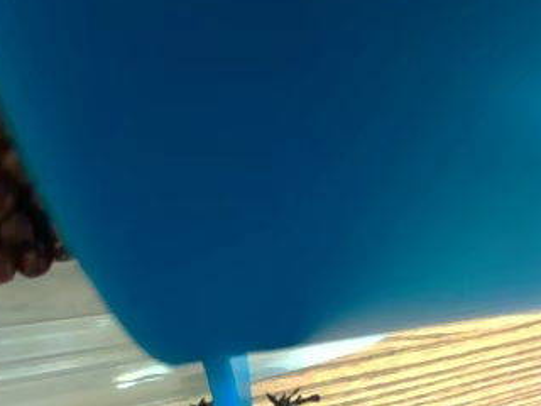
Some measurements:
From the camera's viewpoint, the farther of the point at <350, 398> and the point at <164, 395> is the point at <350, 398>.
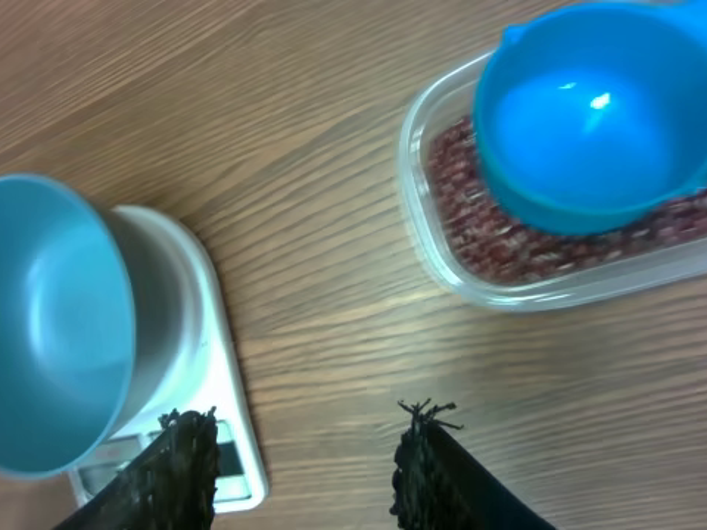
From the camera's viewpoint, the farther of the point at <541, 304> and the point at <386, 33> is the point at <386, 33>.
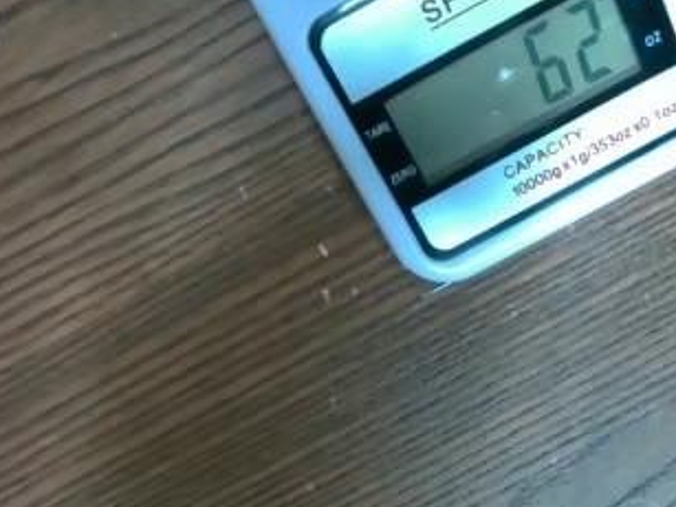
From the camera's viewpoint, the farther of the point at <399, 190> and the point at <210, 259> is the point at <210, 259>.
